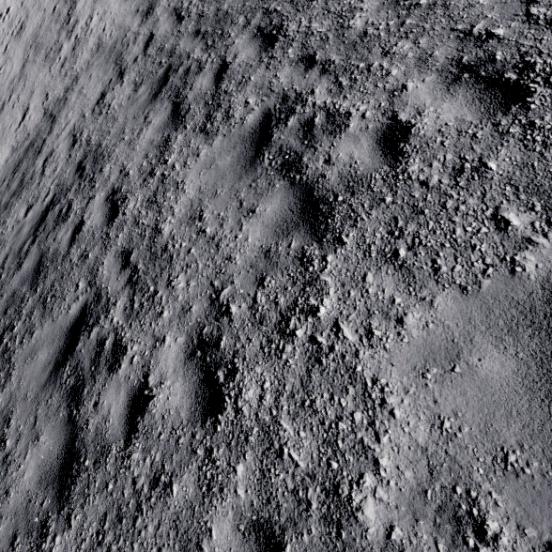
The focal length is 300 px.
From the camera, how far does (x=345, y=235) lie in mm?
3058

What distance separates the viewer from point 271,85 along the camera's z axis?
187 inches

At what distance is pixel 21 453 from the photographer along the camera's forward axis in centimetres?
406

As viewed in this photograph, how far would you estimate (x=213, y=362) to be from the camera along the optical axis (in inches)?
125

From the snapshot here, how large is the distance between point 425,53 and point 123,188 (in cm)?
521

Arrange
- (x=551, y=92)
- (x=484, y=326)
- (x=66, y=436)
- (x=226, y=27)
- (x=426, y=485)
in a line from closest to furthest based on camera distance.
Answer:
1. (x=426, y=485)
2. (x=484, y=326)
3. (x=551, y=92)
4. (x=66, y=436)
5. (x=226, y=27)

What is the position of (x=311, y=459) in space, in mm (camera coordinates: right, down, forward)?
(281, 1452, 2368)

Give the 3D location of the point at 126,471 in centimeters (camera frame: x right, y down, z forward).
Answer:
(-155, 204, 314)

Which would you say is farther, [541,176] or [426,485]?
[541,176]

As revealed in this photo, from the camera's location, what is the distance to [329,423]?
2.41 m

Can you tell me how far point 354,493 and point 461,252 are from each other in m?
2.04

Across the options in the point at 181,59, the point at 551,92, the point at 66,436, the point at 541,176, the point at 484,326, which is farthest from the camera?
the point at 181,59

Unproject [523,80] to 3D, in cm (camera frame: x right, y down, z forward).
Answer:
(235, -186, 282)

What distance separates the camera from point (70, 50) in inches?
413

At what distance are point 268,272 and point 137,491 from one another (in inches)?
99.9

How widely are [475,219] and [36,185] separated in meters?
9.89

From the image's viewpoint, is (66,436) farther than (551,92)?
Yes

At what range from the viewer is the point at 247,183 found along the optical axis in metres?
4.11

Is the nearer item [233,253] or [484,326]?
[484,326]

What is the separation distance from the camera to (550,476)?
174 centimetres

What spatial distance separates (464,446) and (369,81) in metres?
4.04

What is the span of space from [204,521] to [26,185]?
9579 mm

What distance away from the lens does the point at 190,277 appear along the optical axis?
3.90m
